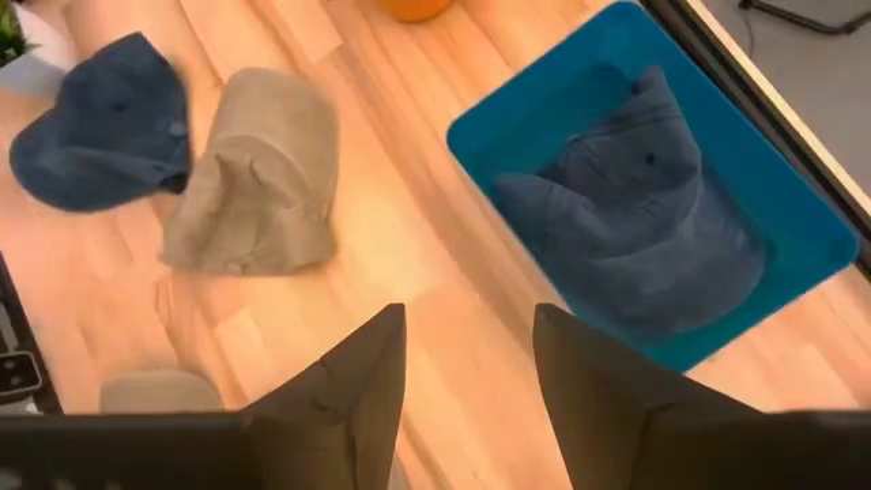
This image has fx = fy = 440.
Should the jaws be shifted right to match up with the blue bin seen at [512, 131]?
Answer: yes
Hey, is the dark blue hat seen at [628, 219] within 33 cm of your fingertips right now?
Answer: yes
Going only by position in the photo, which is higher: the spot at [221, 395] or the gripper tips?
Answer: the gripper tips
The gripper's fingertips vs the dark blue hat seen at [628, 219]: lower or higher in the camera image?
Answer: lower
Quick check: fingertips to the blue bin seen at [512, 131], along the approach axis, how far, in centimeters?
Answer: about 32.8 cm
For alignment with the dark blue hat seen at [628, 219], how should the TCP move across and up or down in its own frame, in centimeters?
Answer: right by 12.9 cm, down by 3.6 cm
